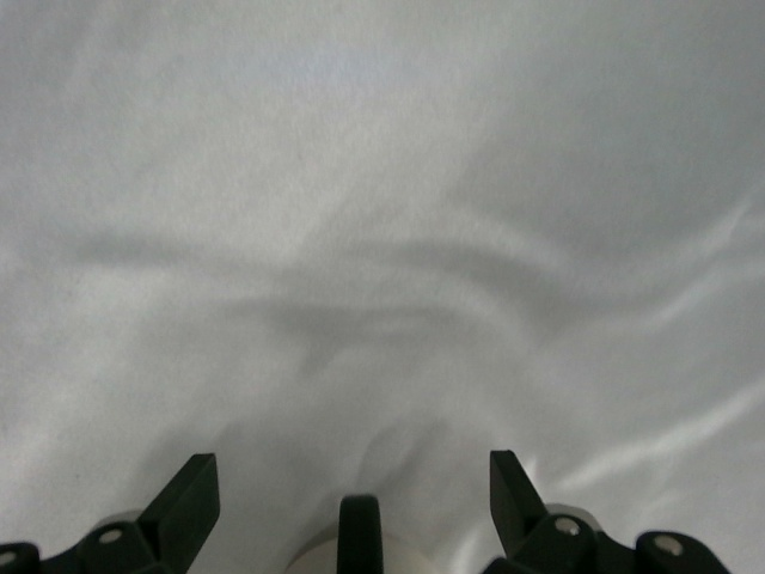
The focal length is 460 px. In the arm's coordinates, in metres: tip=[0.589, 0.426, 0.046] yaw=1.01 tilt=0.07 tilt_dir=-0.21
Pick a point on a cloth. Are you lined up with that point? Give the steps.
Cloth: pixel (343, 248)
Going straight down, the gripper lands at: (358, 401)
Offset right in the picture: about -0.004 m
Offset up in the picture: about 0.069 m
Picture right, in the arm's axes = (cos(yaw), sin(yaw)) = (cos(1.01), sin(1.01)) = (0.532, 0.847)
Picture up, in the arm's axes = (-sin(yaw), cos(yaw)) = (-0.847, 0.532)
Move = offset right * picture right + offset up * picture up = -0.004 * (0.532, 0.847) + 0.069 * (-0.847, 0.532) = (-0.061, 0.033) m
Goal = tip + move = (0.589, 0.426) + (-0.061, 0.033) = (0.528, 0.459) m
Distance to move = sqrt((-0.061)^2 + 0.033^2) = 0.069 m
Lined up (within 0.02 m)? 0.069 >= 0.02, so no
